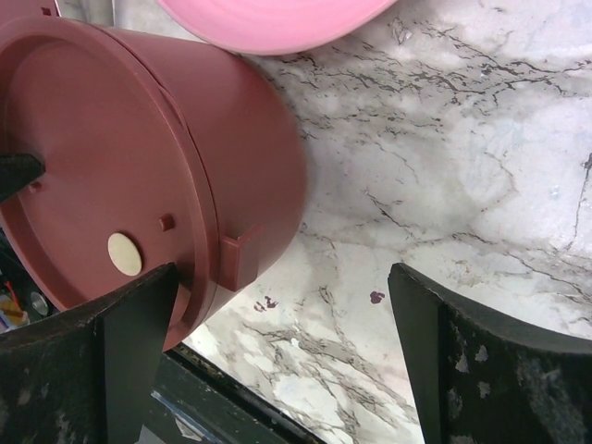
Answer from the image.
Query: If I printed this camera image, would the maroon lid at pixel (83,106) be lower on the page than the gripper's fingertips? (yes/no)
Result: No.
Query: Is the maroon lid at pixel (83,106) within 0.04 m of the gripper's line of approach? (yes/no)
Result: No
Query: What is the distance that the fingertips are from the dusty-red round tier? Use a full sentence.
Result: Measured from the fingertips, the dusty-red round tier is 0.065 m away.
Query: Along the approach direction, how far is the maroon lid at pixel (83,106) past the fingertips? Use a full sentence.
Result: The along-axis distance from the fingertips to the maroon lid at pixel (83,106) works out to 0.048 m.
